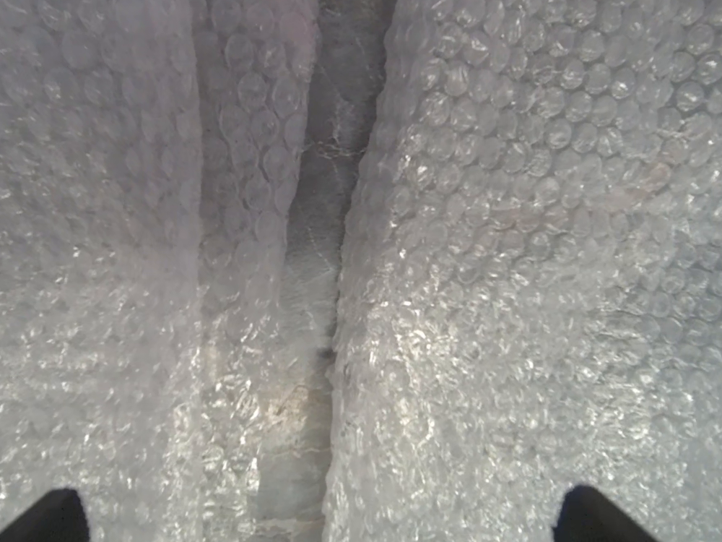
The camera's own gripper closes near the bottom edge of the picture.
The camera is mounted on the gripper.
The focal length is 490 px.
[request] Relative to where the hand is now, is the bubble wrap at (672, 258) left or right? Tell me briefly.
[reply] Right, I think.
